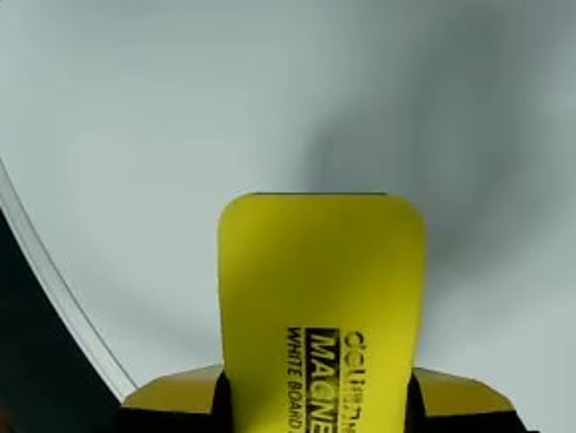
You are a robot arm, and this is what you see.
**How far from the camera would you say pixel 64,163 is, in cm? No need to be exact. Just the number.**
20

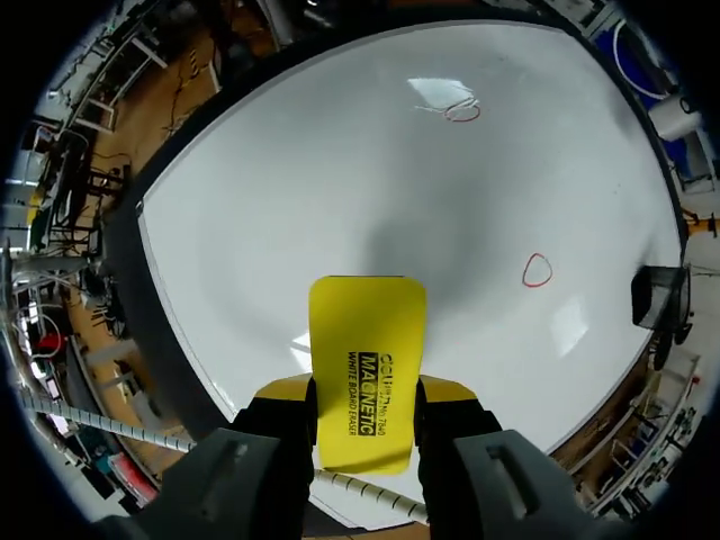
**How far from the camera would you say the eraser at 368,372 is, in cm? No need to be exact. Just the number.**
9

